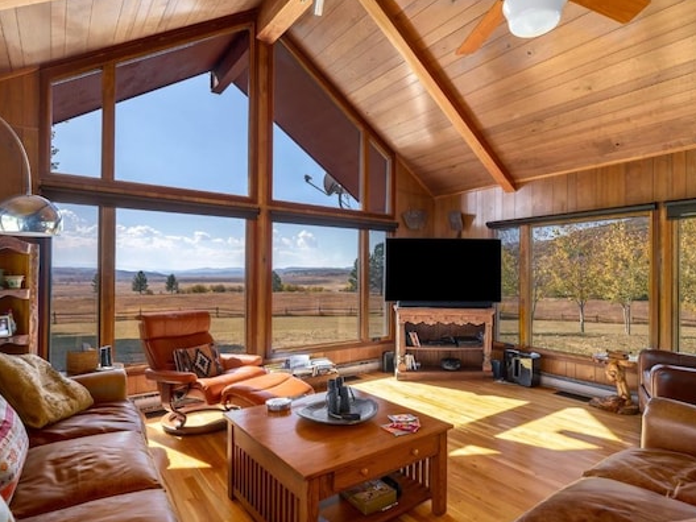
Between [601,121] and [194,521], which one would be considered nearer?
[194,521]

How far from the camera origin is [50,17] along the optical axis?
9.80 ft

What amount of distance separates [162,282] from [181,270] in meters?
0.22

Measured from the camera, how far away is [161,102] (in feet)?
14.2

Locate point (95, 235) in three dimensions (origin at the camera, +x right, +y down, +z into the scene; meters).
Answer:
(-2.36, -0.24, 3.90)

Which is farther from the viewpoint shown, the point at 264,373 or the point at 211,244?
the point at 211,244

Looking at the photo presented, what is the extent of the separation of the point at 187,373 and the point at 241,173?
2.40m

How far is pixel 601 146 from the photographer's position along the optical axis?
4.20 meters

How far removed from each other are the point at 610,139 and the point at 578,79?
0.83 meters

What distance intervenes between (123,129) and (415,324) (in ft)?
13.5

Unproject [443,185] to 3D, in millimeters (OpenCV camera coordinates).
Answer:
(1383, -1094, 5916)

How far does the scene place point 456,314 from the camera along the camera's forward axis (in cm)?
508

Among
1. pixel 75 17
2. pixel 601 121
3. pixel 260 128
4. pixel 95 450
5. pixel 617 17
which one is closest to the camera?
pixel 95 450

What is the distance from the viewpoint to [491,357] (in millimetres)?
5190

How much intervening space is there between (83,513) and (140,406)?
2.67 metres

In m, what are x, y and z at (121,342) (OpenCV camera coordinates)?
(-2.17, 0.78, 3.99)

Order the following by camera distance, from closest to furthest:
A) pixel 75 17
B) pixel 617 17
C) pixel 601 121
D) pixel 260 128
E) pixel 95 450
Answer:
pixel 95 450
pixel 617 17
pixel 75 17
pixel 601 121
pixel 260 128

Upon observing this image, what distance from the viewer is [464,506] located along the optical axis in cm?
230

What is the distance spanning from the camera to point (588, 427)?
343 cm

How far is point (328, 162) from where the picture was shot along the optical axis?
5.45 metres

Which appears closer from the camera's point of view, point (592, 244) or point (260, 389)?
point (260, 389)

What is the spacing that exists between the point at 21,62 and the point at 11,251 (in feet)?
5.09

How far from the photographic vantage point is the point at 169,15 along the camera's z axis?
3834mm
